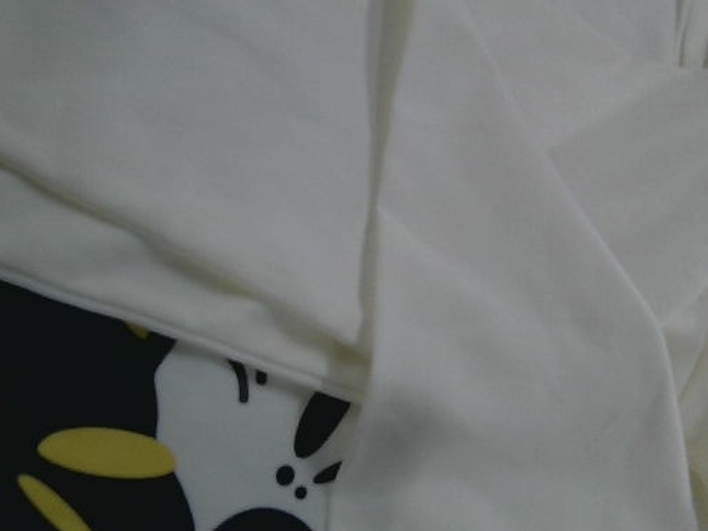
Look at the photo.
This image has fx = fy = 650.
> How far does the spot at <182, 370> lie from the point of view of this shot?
0.153 m from the camera.
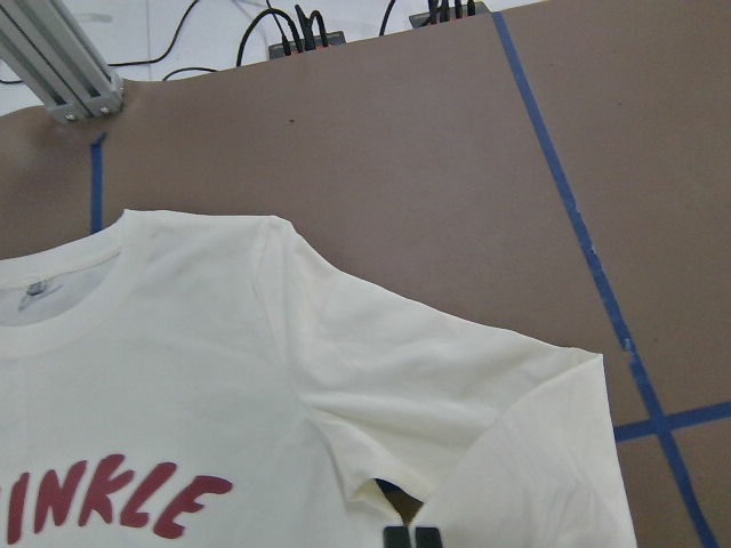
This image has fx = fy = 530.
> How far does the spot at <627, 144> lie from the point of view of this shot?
0.451 m from the camera.
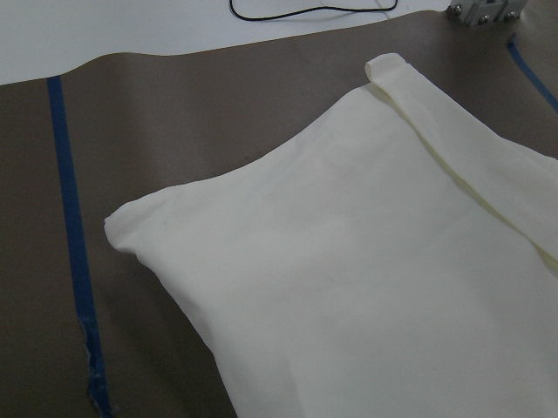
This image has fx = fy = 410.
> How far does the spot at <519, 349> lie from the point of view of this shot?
0.242 m from the camera.
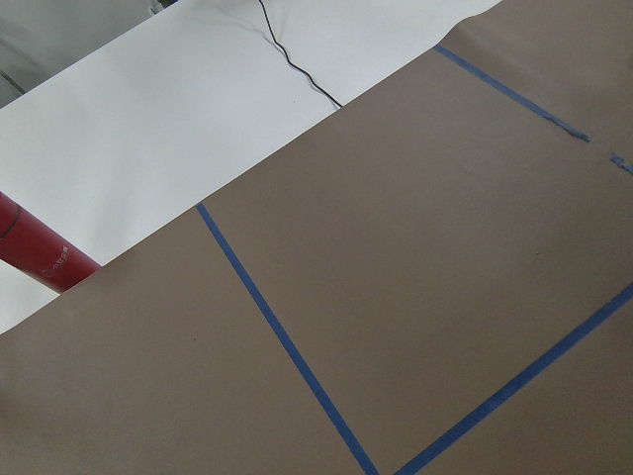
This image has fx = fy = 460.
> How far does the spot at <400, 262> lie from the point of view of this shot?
0.495 m from the camera.
